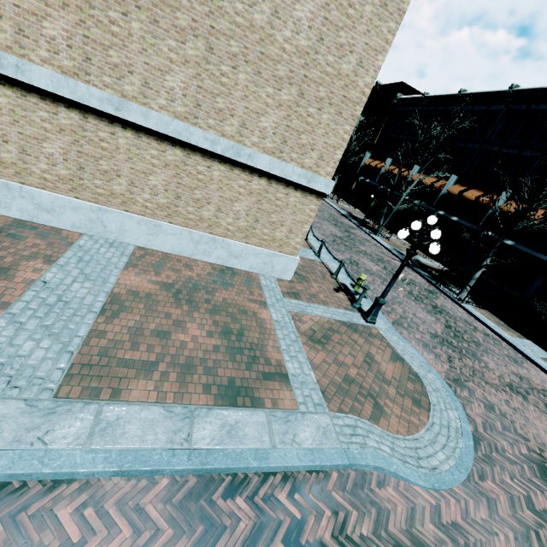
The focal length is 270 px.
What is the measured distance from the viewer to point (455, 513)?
4465mm

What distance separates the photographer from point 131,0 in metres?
5.49

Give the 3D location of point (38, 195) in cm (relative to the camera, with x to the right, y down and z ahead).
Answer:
(-581, -194, 677)

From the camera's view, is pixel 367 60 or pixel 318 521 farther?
pixel 367 60

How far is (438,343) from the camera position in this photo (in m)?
9.82

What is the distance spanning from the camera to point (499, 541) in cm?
432

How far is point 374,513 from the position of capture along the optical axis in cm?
401

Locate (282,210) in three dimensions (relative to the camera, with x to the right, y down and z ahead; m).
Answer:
(0.27, -1.91, 8.33)

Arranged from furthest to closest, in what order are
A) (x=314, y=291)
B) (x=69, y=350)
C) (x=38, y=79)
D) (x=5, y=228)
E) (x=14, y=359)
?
(x=314, y=291) → (x=5, y=228) → (x=38, y=79) → (x=69, y=350) → (x=14, y=359)

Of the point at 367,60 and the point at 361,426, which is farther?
the point at 367,60

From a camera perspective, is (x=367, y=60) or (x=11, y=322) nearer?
(x=11, y=322)

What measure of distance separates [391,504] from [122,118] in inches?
364

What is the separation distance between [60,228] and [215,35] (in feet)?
19.9

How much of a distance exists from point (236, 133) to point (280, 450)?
700 cm

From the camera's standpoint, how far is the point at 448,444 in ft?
18.5

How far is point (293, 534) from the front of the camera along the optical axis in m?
3.44

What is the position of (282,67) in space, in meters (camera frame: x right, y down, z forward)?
(0.21, -4.91, 6.54)

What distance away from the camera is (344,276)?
467 inches

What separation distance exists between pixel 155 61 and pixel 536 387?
15.0 m

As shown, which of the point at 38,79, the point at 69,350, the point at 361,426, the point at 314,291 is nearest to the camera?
the point at 69,350

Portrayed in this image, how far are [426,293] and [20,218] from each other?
16.6 m

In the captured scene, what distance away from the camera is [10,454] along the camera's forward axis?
9.88ft

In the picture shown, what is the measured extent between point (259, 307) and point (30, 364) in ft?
15.3
